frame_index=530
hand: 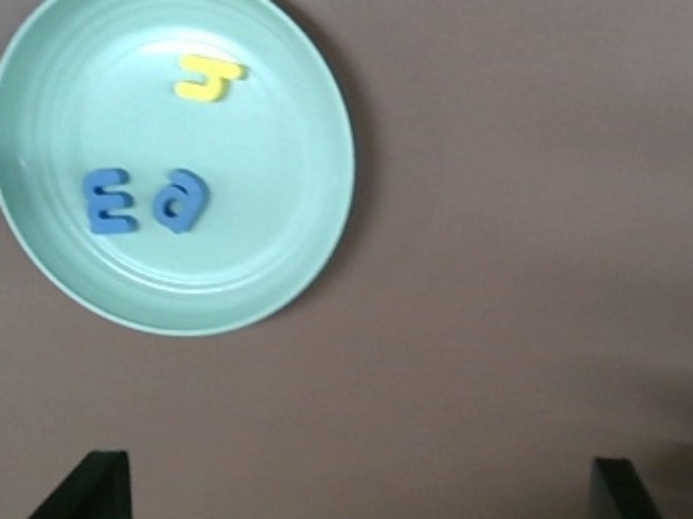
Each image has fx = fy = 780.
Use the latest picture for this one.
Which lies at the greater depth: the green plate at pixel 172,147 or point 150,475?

Point 150,475 is further.

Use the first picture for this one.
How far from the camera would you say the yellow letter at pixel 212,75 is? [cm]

Its depth is about 41.5 cm.

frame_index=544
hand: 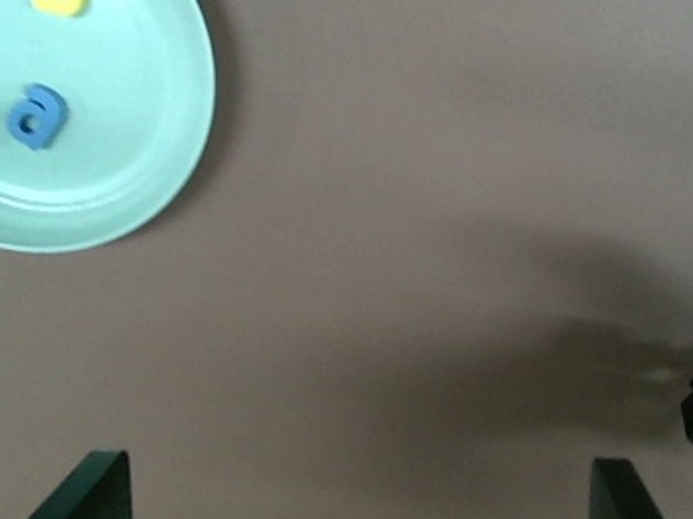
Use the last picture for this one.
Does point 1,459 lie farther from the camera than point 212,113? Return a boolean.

True

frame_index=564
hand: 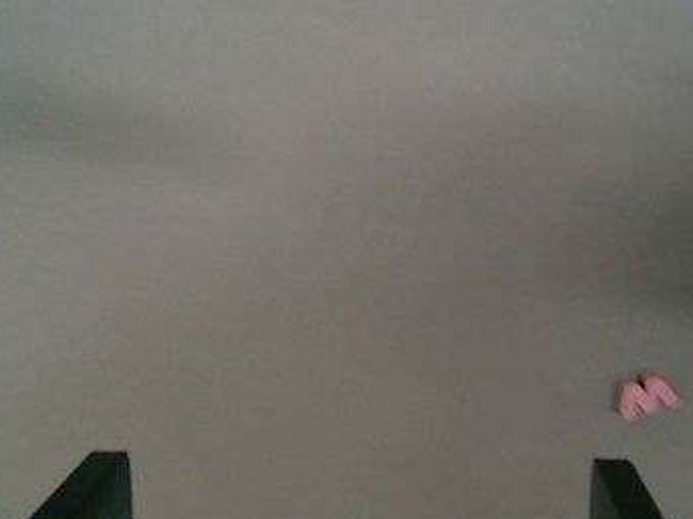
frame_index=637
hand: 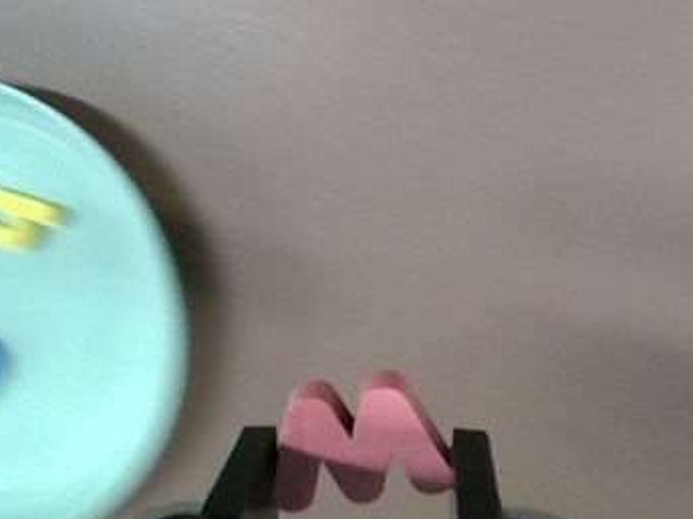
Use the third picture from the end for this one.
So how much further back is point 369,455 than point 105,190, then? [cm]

By about 6.9 cm.

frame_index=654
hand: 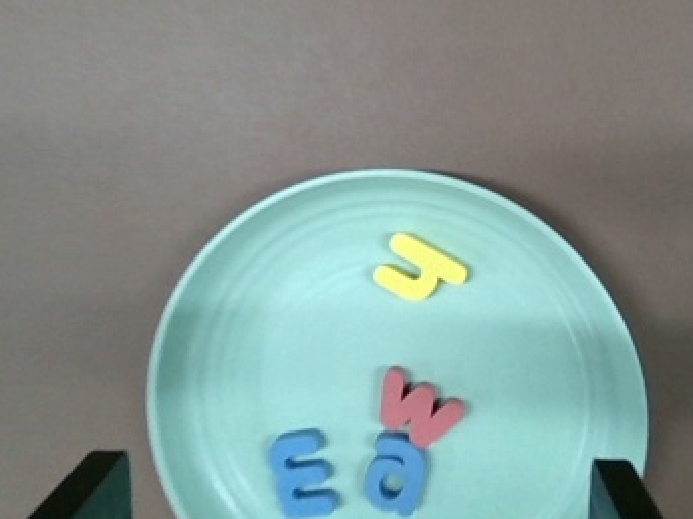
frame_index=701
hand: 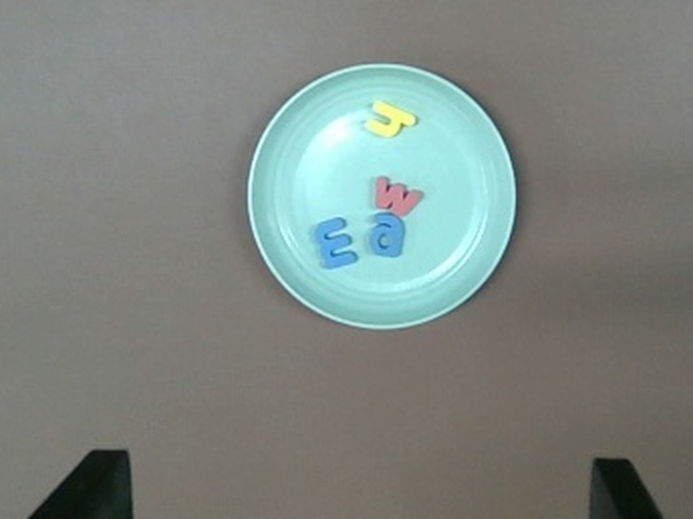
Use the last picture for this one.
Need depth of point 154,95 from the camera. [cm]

Its depth is about 60.4 cm.

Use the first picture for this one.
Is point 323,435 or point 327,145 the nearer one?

The nearer one is point 327,145.

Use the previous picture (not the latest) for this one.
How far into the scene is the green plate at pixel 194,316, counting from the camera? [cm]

Its depth is about 33.3 cm.

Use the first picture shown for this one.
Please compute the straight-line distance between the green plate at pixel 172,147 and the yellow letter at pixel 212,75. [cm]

4.9 cm or so.

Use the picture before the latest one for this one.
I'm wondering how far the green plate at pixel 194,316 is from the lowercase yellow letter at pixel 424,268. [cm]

Around 9.8 cm, point to point.

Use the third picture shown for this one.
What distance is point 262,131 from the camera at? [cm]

That's 42.7 cm.

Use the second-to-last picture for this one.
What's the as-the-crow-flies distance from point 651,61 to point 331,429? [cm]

The distance is about 20.2 cm.

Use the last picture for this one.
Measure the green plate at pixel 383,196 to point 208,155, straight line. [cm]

Just about 13.9 cm.

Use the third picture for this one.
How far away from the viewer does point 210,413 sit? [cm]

I'd estimate 50.2 cm.

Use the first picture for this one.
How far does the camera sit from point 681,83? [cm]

Its depth is about 38.6 cm.

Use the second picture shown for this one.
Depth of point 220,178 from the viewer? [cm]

Approximately 45.5 cm.

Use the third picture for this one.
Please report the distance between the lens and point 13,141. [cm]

That's 43.6 cm.

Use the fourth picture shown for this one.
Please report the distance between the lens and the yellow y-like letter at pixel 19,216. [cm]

That's 33.1 cm.

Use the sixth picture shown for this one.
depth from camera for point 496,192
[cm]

Depth: 58.1 cm.

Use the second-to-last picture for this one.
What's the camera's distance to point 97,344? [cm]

The depth is 36.3 cm.

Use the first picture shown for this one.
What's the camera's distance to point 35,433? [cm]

About 51.2 cm.

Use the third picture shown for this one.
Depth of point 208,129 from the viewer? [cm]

I'd estimate 42.8 cm.

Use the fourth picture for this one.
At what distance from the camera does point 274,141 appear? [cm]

Looks like 31.4 cm.

